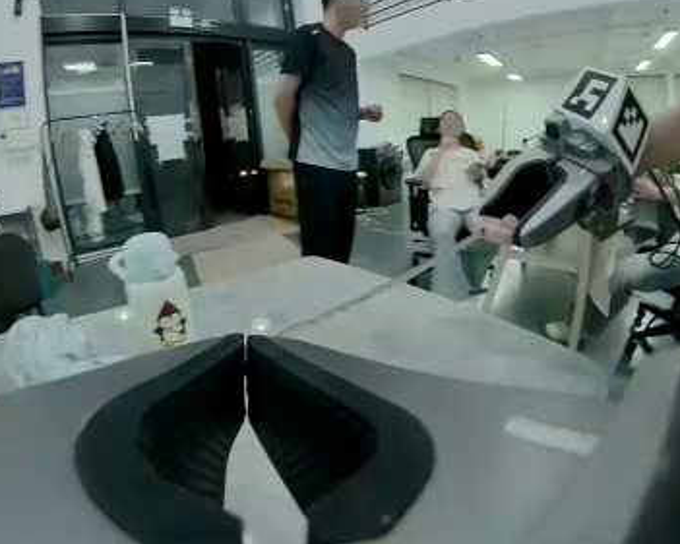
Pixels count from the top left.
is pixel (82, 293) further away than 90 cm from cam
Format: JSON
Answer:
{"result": true}
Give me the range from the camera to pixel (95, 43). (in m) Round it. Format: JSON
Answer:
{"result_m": 1.69}
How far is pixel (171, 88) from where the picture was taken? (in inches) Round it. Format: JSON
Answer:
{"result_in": 99}
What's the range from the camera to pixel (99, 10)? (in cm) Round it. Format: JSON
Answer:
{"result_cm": 154}
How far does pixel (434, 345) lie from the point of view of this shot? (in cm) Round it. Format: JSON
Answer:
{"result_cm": 44}
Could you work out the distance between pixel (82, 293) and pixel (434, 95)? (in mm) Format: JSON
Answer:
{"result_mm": 7587}
